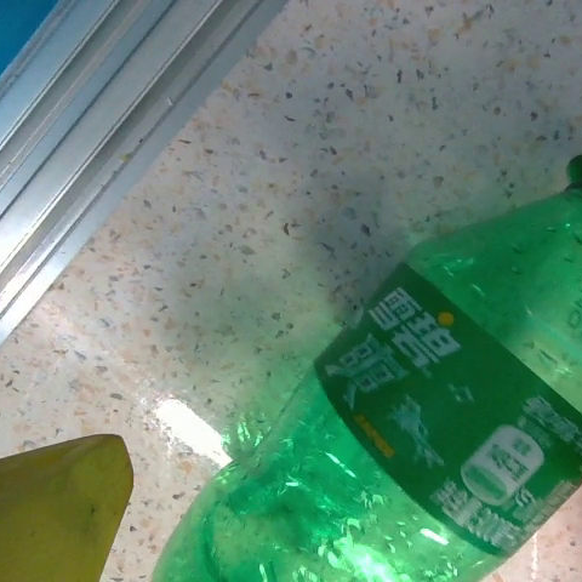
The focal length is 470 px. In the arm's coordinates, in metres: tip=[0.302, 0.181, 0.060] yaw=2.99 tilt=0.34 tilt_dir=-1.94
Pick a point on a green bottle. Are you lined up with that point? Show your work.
Green bottle: at (478, 414)
Going straight down, the gripper lands at: (362, 463)
Error right in the image ≈ 0.020 m
Error up in the image ≈ 0.013 m
Image right, in the arm's axes = (cos(yaw), sin(yaw)) = (cos(2.99), sin(2.99)) = (-0.989, 0.151)
Image up, in the arm's axes = (-sin(yaw), cos(yaw)) = (-0.151, -0.989)
Move = error right · image right + error up · image up = 0.020 · (-0.989, 0.151) + 0.013 · (-0.151, -0.989) = (-0.022, -0.010) m
Goal = tip + move = (0.302, 0.181) + (-0.022, -0.010) = (0.280, 0.171) m
Length of the move = √((-0.022)² + (-0.010)²) = 0.024 m
Lined up (within 0.02 m)? 0.024 ≥ 0.02, so no
